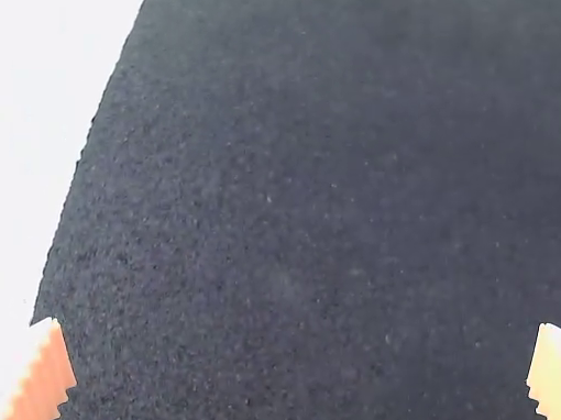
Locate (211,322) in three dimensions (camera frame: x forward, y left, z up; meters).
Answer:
(0.269, 0.031, -0.051)

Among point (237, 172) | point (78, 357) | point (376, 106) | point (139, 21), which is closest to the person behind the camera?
point (78, 357)

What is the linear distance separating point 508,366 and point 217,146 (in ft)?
0.643

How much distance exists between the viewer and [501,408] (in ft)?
0.772

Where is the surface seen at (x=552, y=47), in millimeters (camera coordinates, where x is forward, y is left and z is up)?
(401, -203, 125)

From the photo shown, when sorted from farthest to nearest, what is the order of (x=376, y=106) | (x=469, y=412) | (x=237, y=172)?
1. (x=376, y=106)
2. (x=237, y=172)
3. (x=469, y=412)

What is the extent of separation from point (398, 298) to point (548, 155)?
0.457 ft

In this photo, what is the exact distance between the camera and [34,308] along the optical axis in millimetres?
277

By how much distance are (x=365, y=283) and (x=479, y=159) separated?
107 millimetres

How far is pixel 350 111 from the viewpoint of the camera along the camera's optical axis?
1.163 feet

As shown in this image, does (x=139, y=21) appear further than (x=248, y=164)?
Yes

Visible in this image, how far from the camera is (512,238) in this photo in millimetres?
292

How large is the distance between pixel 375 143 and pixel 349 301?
0.339 ft

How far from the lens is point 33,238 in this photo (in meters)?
0.310

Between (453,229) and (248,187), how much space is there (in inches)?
4.28

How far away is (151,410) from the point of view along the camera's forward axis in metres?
0.243

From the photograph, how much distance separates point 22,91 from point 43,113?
1.54 inches

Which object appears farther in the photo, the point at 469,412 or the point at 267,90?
the point at 267,90

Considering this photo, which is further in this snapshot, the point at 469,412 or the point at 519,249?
the point at 519,249

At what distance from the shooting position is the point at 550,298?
0.268 metres

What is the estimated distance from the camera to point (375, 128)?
34.5 cm

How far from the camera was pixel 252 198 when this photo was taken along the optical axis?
0.315 m

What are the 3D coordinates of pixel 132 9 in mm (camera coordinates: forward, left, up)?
(453, 121, 164)
